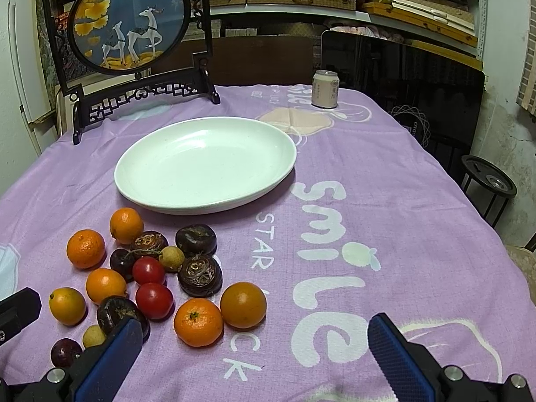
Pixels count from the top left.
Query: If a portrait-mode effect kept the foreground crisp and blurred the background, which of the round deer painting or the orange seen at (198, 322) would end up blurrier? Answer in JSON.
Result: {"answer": "the round deer painting"}
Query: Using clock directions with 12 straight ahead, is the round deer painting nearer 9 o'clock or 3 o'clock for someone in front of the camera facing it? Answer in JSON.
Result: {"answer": "3 o'clock"}
